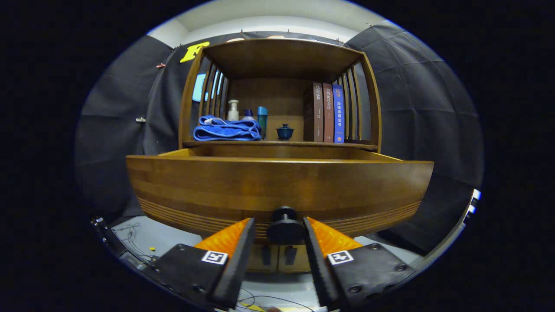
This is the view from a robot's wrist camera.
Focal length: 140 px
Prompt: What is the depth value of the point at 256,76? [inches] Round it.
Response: Around 23 in

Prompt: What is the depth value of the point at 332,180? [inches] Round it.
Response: Around 7 in

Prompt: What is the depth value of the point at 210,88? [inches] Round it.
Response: Around 16 in

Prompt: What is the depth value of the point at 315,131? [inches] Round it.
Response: Around 20 in

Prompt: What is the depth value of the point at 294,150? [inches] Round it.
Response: Around 14 in

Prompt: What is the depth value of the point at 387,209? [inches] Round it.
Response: Around 7 in

